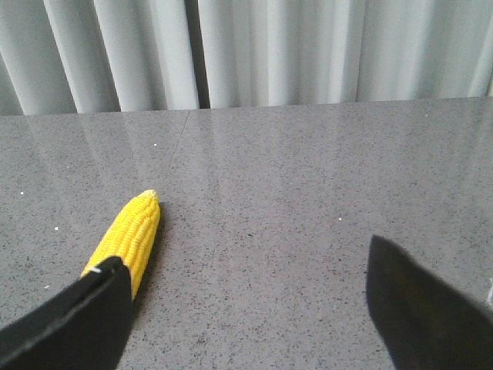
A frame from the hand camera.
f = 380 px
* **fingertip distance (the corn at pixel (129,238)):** 0.279 m
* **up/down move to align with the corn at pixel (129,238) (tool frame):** down by 0.115 m
